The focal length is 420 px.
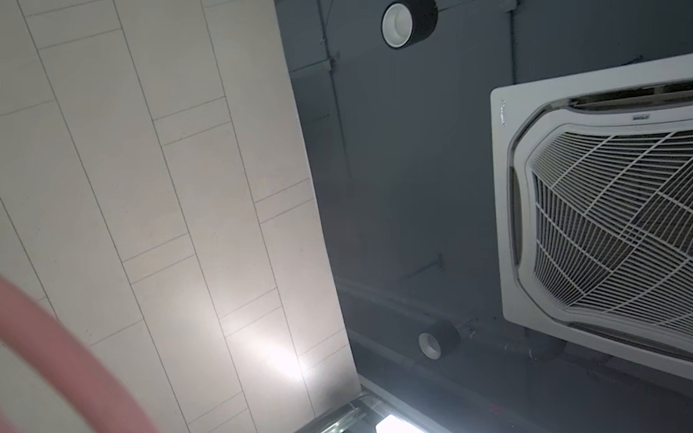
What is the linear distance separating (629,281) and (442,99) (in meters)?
1.58

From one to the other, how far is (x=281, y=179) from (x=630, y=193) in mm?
1220

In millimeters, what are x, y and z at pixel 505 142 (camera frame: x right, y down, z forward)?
(567, -244, 1856)

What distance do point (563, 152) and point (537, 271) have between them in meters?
0.48

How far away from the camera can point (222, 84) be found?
0.69m

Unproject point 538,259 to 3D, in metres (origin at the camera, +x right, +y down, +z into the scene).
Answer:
(0.720, 0.180, 1.898)

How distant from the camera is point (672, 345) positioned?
1.65 metres

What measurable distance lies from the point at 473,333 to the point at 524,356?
27.2cm

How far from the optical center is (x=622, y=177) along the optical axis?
155.7 cm

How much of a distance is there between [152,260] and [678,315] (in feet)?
5.40

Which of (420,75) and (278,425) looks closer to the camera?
(278,425)

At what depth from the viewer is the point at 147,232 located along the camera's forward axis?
24.46 inches

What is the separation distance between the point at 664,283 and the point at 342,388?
1.18 m

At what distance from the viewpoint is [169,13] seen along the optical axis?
61.9 centimetres

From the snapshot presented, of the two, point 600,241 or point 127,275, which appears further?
point 600,241

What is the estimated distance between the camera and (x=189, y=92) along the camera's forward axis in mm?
651

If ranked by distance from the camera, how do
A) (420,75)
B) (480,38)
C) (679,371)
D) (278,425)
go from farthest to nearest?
1. (420,75)
2. (480,38)
3. (679,371)
4. (278,425)

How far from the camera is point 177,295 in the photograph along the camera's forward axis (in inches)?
26.02

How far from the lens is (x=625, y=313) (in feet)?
5.62

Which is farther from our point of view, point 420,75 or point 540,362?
point 420,75

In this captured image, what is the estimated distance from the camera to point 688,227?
4.843ft

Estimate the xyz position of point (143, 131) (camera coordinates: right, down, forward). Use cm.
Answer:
(-31.4, -12.3, 60.7)

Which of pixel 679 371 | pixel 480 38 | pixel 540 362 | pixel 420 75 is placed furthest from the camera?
pixel 420 75
